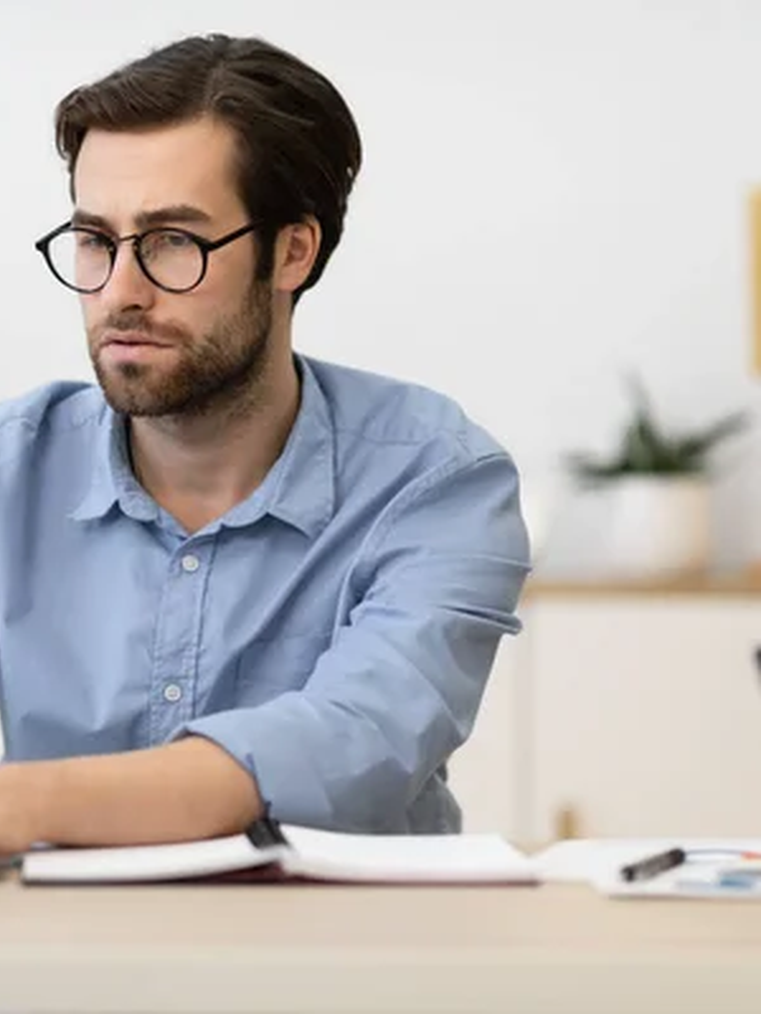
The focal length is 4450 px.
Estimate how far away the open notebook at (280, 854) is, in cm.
274.7
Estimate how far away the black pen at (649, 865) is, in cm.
272.3
